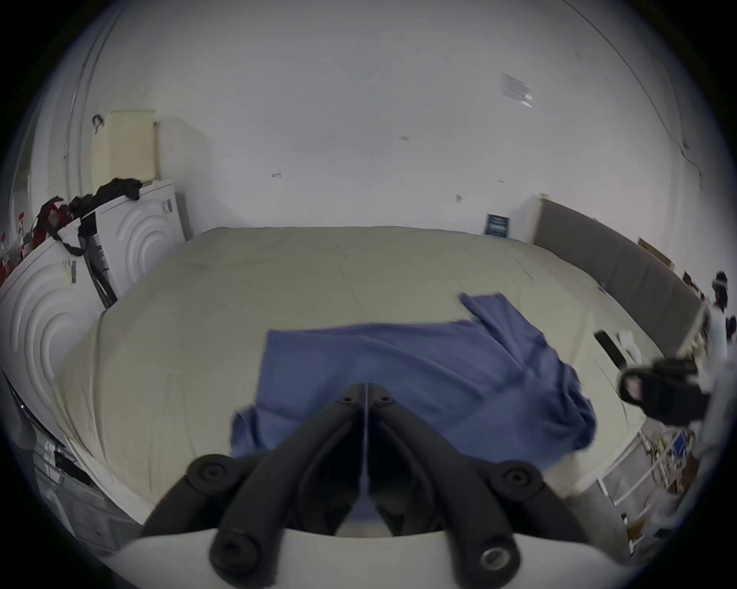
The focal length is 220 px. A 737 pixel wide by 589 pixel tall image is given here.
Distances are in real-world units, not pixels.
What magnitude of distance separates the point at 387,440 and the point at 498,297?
0.598 meters

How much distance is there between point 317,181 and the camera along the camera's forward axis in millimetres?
982

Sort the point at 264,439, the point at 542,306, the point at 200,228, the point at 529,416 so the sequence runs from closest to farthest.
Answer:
the point at 264,439
the point at 529,416
the point at 542,306
the point at 200,228

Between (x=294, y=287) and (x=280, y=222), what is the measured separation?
71.6cm

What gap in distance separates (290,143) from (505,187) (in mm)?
1229

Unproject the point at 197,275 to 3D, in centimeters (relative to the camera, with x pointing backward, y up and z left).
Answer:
(-55.7, 6.5, 55.0)

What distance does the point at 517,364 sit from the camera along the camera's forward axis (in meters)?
0.347

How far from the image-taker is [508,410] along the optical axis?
26.9 cm

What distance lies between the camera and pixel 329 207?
3.479 ft

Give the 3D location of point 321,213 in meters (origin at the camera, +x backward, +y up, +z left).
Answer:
(-1.073, 0.430, 0.247)

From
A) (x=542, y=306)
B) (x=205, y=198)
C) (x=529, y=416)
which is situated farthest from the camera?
(x=205, y=198)

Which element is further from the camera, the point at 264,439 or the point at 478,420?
the point at 478,420

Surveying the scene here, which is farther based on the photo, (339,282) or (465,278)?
(465,278)

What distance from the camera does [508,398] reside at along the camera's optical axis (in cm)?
28.5

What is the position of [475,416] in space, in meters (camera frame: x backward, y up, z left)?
(-0.267, -0.180, -0.158)

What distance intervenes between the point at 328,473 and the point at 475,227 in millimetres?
1382

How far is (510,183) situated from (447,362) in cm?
126.5

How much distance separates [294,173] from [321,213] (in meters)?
0.255

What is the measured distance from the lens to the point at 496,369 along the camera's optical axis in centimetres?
34.3

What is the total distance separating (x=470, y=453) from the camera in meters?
0.221

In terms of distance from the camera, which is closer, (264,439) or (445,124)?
(264,439)

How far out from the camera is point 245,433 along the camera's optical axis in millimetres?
220

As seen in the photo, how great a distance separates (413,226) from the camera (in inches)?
45.30
